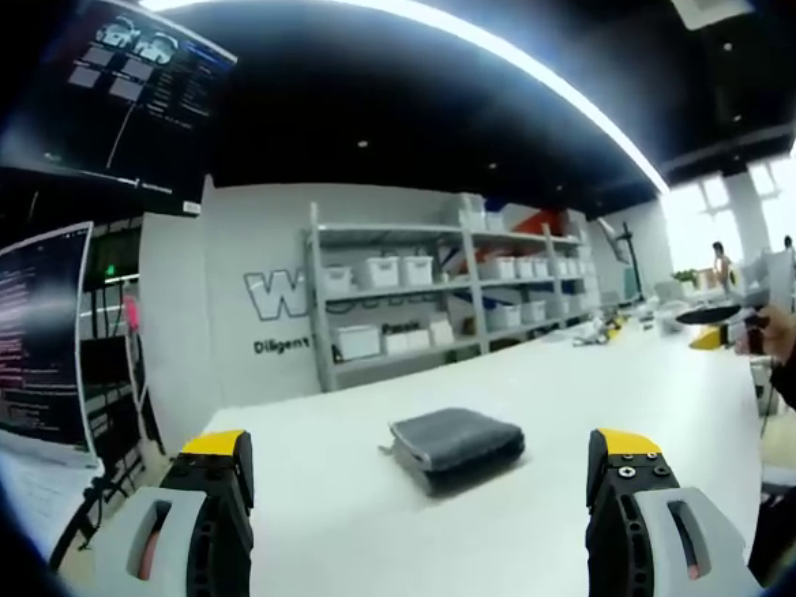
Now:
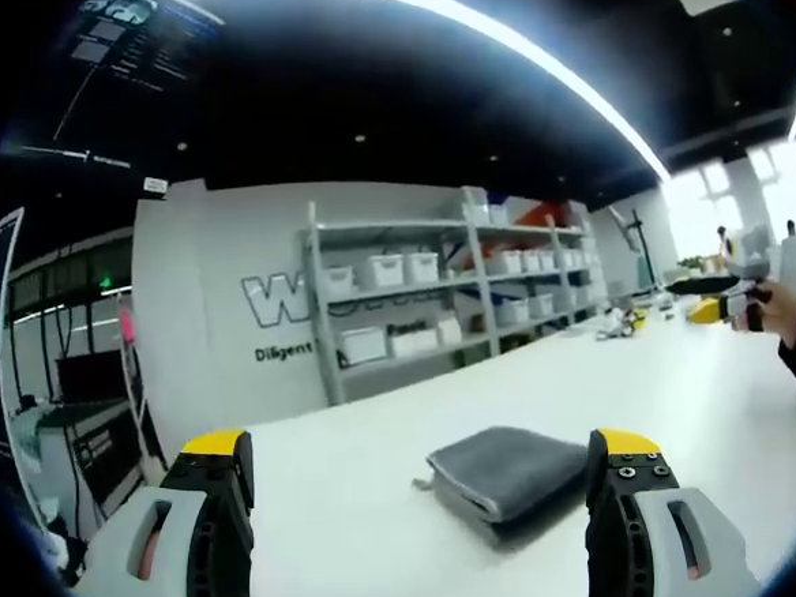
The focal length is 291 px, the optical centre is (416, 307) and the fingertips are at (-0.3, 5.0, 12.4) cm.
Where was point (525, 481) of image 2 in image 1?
[459, 443]
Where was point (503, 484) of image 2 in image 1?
[441, 444]
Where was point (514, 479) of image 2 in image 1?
[452, 441]
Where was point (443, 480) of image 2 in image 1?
[400, 444]
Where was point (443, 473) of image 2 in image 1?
[400, 438]
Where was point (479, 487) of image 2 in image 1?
[422, 445]
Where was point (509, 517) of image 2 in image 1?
[440, 468]
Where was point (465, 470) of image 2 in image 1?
[417, 436]
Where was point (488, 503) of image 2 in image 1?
[424, 455]
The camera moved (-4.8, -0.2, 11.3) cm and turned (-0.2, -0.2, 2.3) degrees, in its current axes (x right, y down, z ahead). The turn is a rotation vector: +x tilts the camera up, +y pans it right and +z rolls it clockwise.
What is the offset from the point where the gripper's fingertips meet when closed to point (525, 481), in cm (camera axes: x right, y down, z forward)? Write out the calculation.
In image 1: (459, 443)
Lens distortion: too large to triangulate
Estimated depth ≈ 25.4 cm
Right of the camera ≈ 11.6 cm
Down from the camera ≈ 18.6 cm
Offset = (right, down, depth) − fingertips = (11.6, 18.6, 25.4) − (-0.3, 5.0, 12.4) = (11.9, 13.6, 13.0) cm
Between the fingers? no
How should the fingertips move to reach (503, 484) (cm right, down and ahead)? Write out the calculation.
In image 1: (441, 444)
Lens distortion: too large to triangulate
Estimated depth ≈ 25.9 cm
Right of the camera ≈ 9.3 cm
Down from the camera ≈ 18.9 cm
Offset = (right, down, depth) − fingertips = (9.3, 18.9, 25.9) − (-0.3, 5.0, 12.4) = (9.6, 13.9, 13.5) cm
Between the fingers? no
